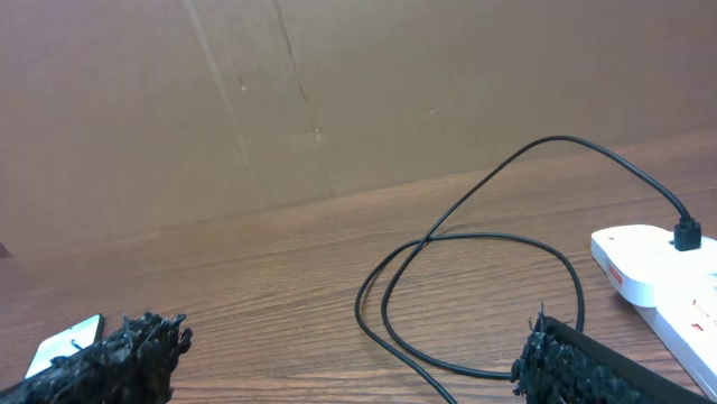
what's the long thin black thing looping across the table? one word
cable
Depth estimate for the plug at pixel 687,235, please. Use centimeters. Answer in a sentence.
The depth of the plug at pixel 687,235 is 25.6 centimetres.
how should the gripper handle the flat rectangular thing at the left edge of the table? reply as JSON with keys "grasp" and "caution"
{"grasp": "pinch it by its opposite long edges", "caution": "use light force and don't press on the flat face"}
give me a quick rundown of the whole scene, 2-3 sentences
A wood-grain tabletop with a plain brownish panel behind it. A black cable loops across the table, with one end in a white block on the right, and a flat device with a pale face lies at the left. Two rough black gripper fingertips poke in from the bottom corners.
